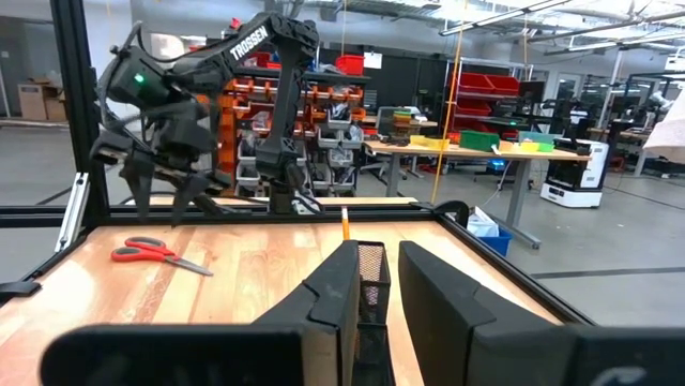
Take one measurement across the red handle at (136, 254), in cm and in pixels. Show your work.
Actual size ≈ 7.9 cm
Edges: (111, 254), (163, 254)
Apparent size = 163 - 111 = 52 px
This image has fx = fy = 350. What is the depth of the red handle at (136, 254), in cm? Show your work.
Distance = focal length · actual size / apparent size = 350 · 7.9 / 52 = 53.2 cm
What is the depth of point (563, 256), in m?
2.614
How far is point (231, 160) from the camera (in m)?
2.486
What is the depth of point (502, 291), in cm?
53.7
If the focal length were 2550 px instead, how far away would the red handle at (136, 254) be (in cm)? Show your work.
Distance = focal length · actual size / apparent size = 2550 · 7.9 / 52 = 387.4 cm
